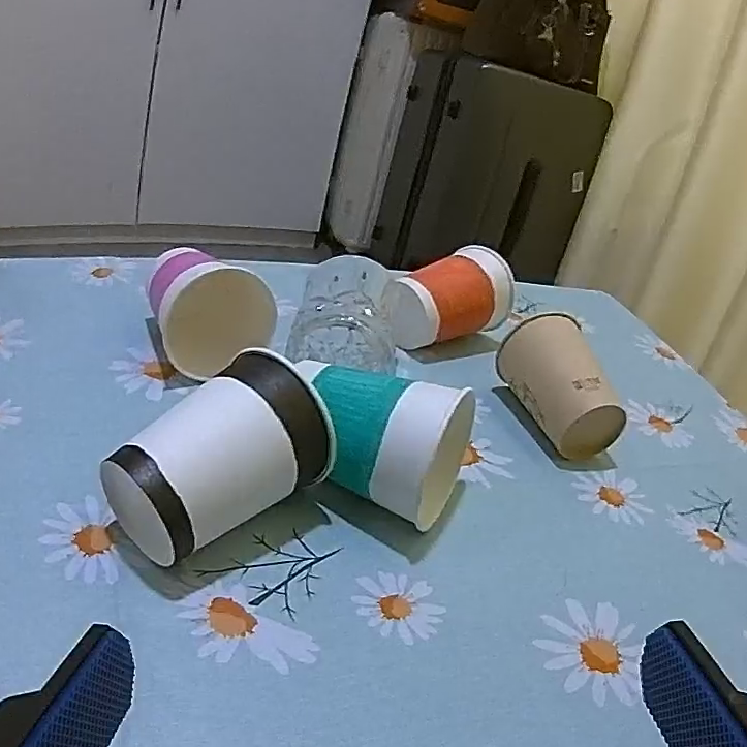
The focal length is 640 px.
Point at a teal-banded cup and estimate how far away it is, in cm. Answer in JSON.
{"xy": [395, 445], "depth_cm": 29.5}
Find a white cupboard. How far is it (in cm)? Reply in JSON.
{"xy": [173, 1], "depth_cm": 116.5}
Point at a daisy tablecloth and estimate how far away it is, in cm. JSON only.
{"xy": [286, 693], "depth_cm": 23.9}
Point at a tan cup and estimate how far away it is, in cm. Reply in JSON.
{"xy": [562, 385], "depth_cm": 40.1}
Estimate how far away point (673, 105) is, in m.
1.086
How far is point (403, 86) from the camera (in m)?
1.308
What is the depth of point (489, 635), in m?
0.286
